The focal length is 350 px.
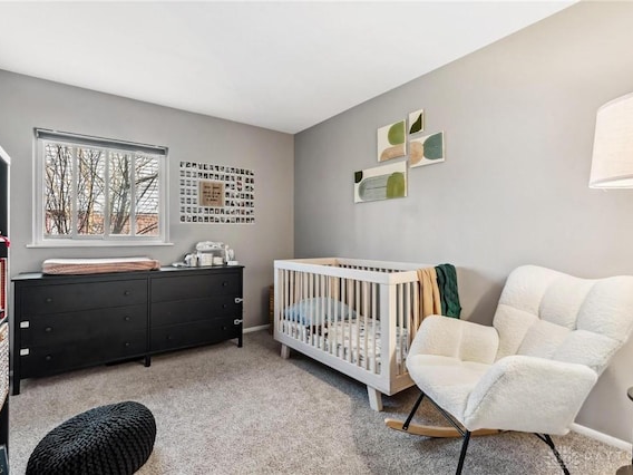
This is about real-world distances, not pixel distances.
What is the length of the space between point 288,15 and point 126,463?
236 cm

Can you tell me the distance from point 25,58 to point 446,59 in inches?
117

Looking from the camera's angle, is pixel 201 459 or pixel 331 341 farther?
pixel 331 341

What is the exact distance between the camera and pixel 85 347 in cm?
256

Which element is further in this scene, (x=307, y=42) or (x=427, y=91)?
(x=427, y=91)

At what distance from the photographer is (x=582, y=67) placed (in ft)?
6.24

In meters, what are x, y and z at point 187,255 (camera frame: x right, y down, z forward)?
(-1.25, 0.18, 3.33)

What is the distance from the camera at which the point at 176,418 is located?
200cm

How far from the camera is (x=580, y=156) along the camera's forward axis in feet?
6.26

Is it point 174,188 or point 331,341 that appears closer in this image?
point 331,341

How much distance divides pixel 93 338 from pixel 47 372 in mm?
334

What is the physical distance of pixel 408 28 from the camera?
2.10 m

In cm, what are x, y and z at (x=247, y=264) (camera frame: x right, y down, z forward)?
(-77, 30, 385)

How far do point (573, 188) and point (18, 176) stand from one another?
12.5 feet

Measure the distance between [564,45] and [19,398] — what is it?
3961 millimetres

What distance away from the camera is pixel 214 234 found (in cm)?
361

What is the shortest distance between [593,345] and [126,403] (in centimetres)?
220

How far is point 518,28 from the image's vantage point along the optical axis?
2.12 meters

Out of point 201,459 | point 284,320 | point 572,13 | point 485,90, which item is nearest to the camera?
point 201,459

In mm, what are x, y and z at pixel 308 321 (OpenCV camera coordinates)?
(-67, 658, 2703)

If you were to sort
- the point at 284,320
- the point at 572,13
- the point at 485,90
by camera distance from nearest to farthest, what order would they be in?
the point at 572,13 → the point at 485,90 → the point at 284,320

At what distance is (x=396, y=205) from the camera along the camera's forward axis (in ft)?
9.73

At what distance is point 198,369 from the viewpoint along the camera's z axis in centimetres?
273
